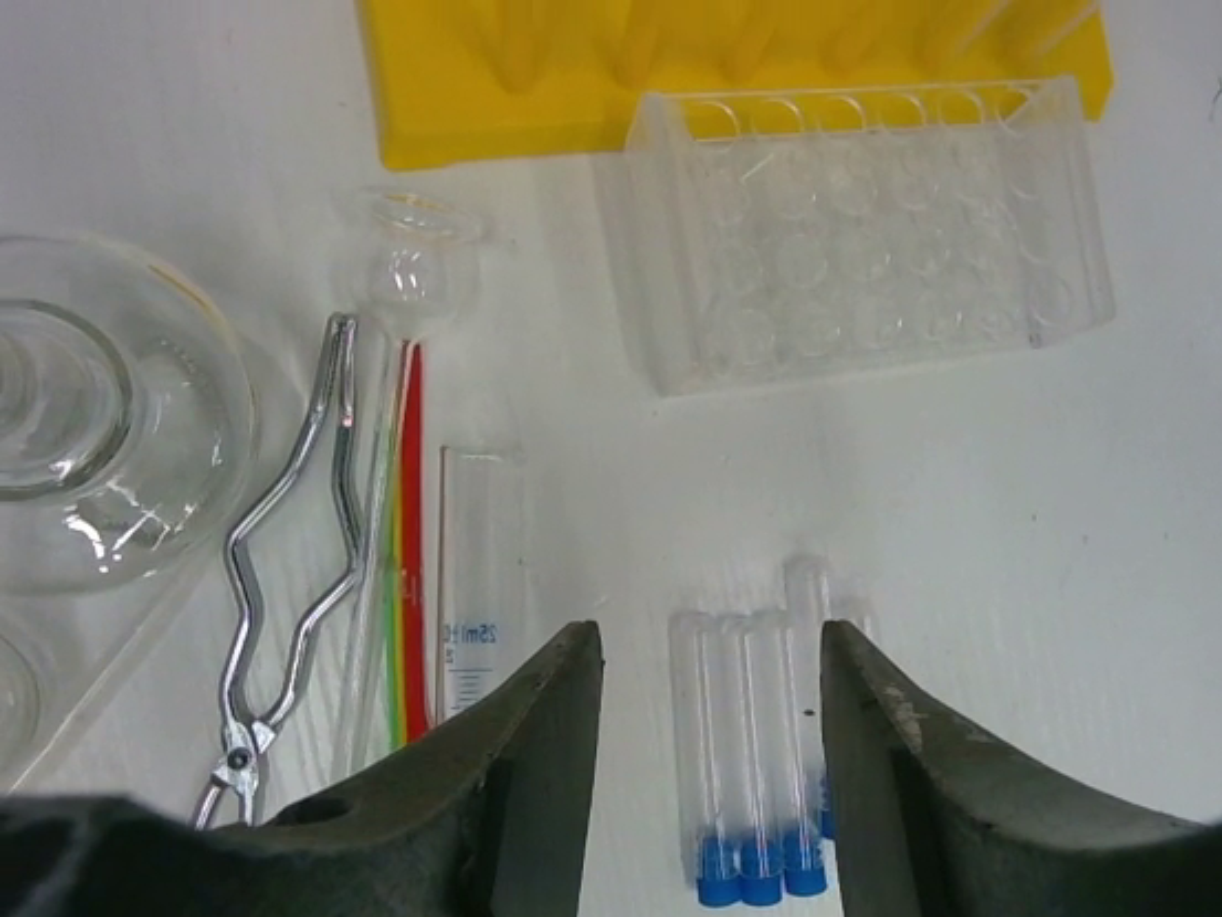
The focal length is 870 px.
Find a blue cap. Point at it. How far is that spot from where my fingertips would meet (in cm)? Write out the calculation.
Where the fingertips would meet: pixel (706, 640), depth ≈ 14.9 cm
Blue cap: pixel (719, 889), depth ≈ 24.7 cm
Ahead = object depth − fingertip depth = 24.7 − 14.9 = 9.8 cm
Right of the fingertips ≈ 0.2 cm
Down from the fingertips ≈ 8.4 cm
Distance = √(ahead² + right² + down²) = √(9.8² + 0.2² + 8.4²) = 12.9 cm
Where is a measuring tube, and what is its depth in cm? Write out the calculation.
Pixel: (482, 491)
Opposite edges: (438, 583), (524, 584)
Apparent size = √((524 − 438)² + (584 − 583)²) = 86 px
Real size ≈ 2.3 cm
Depth = focal length × real size ÷ apparent size = 870 × 2.3 ÷ 86 = 23.3 cm
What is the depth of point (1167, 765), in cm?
29.6
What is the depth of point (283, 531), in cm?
23.0
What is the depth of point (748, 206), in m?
0.26
